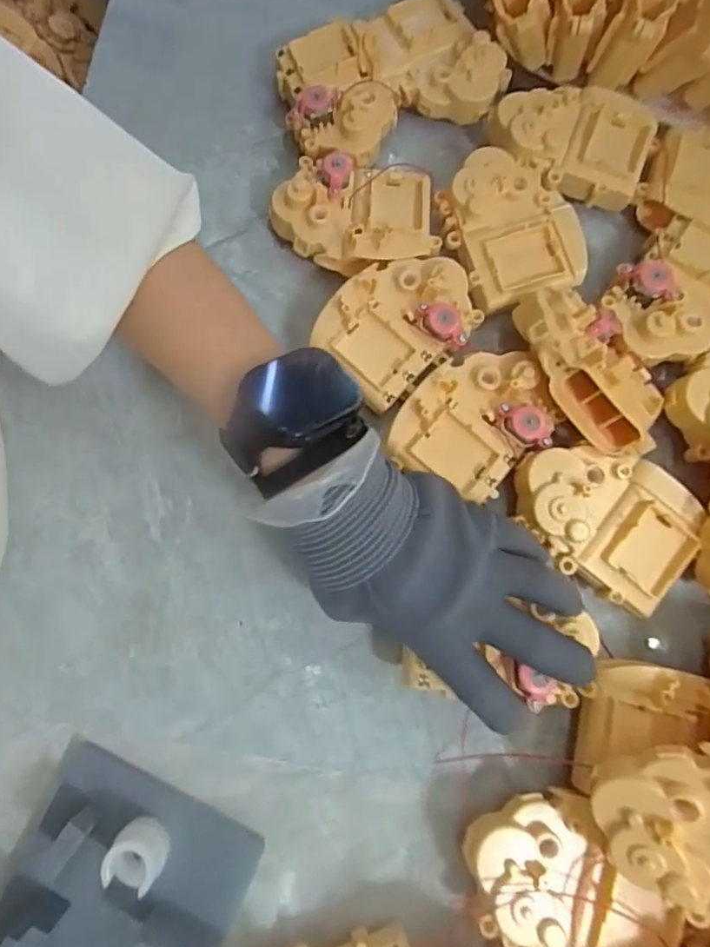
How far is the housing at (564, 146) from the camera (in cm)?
36.7
